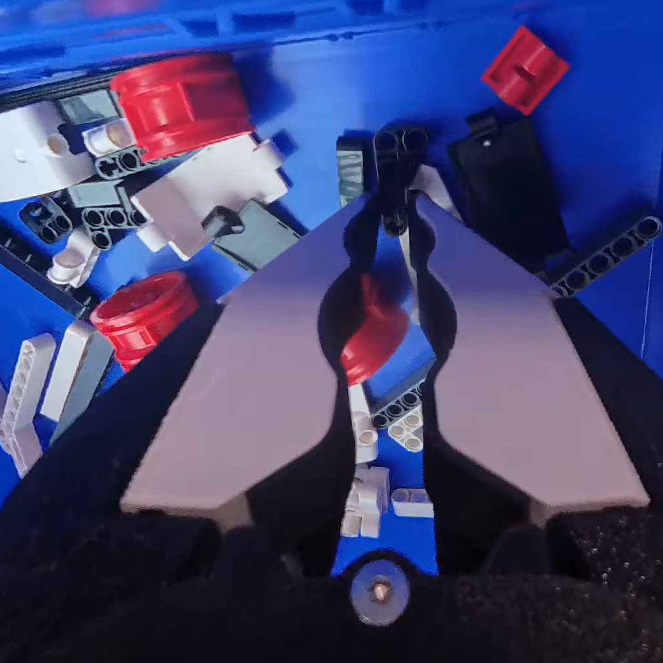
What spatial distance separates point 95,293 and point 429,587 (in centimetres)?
18.1

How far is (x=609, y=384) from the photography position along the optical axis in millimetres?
77

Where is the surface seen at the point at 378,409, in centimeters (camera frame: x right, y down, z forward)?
(1.8, 2.7, 19.4)

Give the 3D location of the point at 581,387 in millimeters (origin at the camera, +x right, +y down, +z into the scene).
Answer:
(38, 8, 77)

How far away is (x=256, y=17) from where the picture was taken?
0.238ft

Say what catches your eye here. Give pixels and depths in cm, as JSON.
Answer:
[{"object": "small black connector", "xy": [397, 172], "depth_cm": 14.2}]

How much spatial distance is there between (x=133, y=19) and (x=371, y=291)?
95 millimetres

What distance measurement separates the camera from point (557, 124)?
0.426ft

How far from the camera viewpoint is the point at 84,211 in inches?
6.94

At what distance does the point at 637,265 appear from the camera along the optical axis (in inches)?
5.74

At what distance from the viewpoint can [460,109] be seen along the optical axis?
0.440 ft

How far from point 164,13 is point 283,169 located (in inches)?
3.73

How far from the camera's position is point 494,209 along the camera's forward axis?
0.138 metres

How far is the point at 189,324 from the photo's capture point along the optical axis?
9.6cm
